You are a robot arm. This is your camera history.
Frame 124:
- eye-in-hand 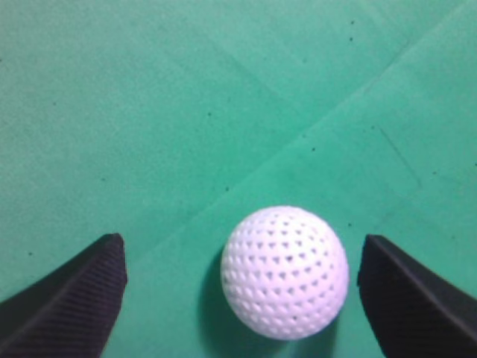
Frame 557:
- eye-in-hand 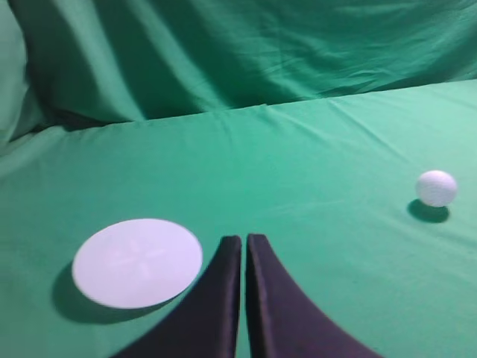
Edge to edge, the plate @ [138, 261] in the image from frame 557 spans 119 mm.
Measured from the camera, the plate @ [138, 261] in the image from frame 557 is 354 mm away.
